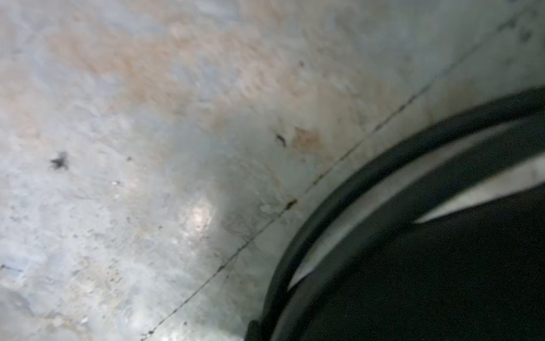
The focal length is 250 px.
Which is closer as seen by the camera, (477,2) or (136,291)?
(477,2)

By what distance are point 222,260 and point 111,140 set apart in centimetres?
5.1

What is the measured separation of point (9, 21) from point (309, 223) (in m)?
0.10

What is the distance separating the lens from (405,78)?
2.84 inches

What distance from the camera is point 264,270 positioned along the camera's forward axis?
86 millimetres

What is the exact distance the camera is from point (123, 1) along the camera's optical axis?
0.228 feet

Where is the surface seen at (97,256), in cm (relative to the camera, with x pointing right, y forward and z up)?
(-6.3, 8.7, -2.9)

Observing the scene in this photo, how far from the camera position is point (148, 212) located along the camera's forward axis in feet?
0.27

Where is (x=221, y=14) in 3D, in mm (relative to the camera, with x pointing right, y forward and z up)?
(-14, 70, 39)

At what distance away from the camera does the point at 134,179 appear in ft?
0.26

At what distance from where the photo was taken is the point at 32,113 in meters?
0.08

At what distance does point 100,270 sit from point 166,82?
68 millimetres

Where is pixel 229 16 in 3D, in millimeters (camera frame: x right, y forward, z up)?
(-12, 70, 38)

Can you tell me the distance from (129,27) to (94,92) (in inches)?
0.80

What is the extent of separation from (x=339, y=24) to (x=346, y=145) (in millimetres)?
30

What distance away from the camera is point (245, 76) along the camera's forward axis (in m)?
0.07

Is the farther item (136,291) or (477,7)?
(136,291)

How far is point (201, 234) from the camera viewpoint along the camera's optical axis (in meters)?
0.08

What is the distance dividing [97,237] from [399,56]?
109mm

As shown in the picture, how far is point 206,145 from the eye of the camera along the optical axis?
3.04 inches
